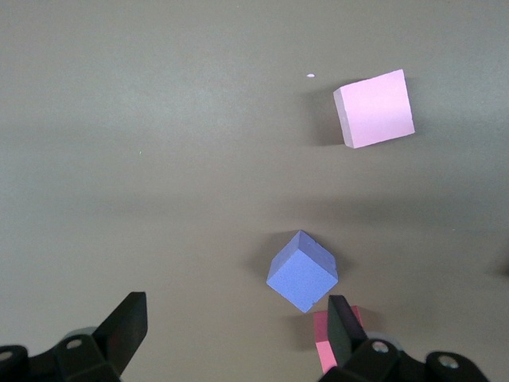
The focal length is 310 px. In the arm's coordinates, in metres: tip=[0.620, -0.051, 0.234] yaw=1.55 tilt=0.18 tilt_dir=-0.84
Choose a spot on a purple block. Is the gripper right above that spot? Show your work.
Purple block: pixel (303, 274)
Where the gripper would land: (273, 204)
Gap right in the image ≈ 0.038 m
Gap up in the image ≈ -0.067 m
Image right, in the arm's axes = (cos(yaw), sin(yaw)) = (cos(1.55), sin(1.55)) = (0.021, 1.000)
Image up, in the arm's axes = (-sin(yaw), cos(yaw)) = (-1.000, 0.021)
Move = gap right × image right + gap up × image up = 0.038 × (0.021, 1.000) + (-0.067) × (-1.000, 0.021) = (0.068, 0.037) m
Goal = tip + move = (0.620, -0.051) + (0.068, 0.037) = (0.688, -0.014) m
Length of the move = √(0.068² + 0.037²) = 0.077 m
Lined up (within 0.02 m)? 0.077 ≥ 0.02, so no
